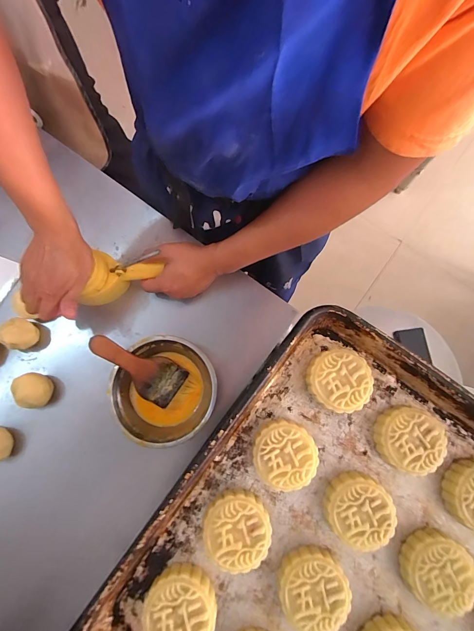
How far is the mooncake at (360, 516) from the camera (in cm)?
33.1
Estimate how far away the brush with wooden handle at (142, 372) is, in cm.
50.9
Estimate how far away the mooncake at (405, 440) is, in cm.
34.5
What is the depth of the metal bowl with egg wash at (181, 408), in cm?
52.6
